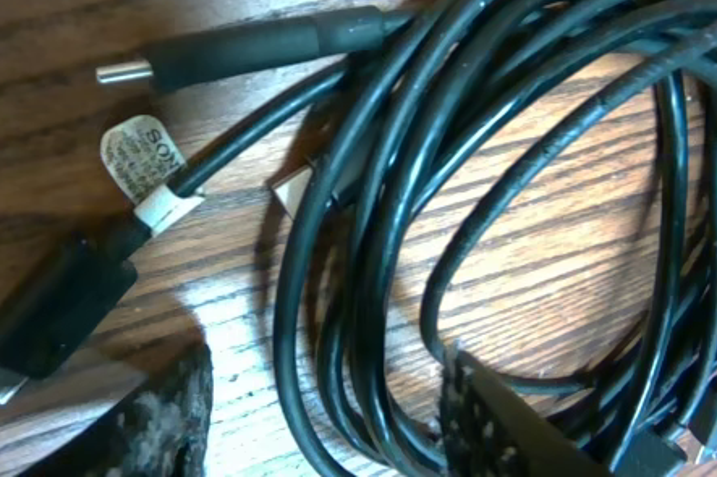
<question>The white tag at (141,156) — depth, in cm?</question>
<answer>8.0 centimeters</answer>
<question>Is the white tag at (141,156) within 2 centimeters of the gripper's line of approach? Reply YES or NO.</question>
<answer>NO</answer>
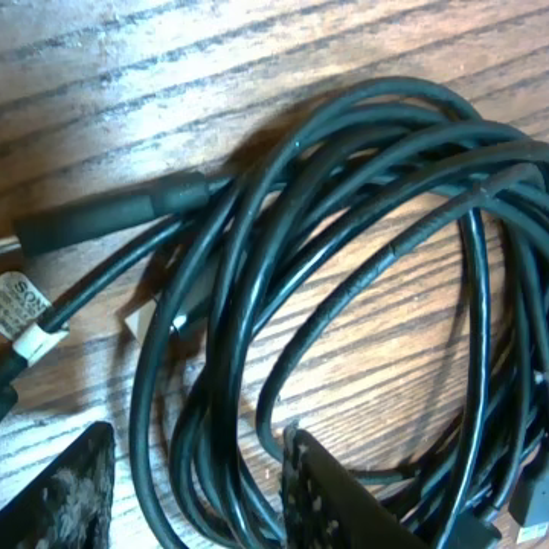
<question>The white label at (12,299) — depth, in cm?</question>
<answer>9.1 centimeters</answer>
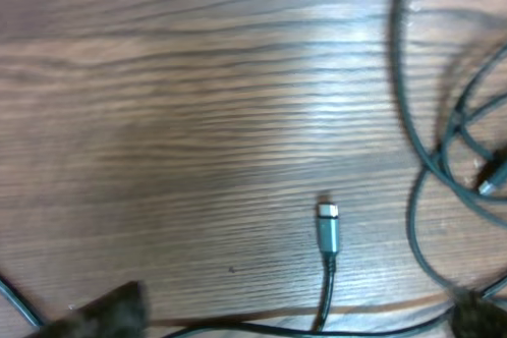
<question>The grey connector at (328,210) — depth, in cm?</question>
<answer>18.0 centimeters</answer>
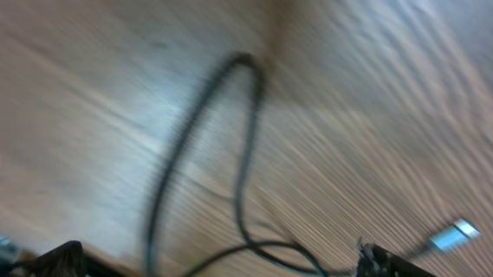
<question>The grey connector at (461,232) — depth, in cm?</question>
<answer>20.3 centimeters</answer>
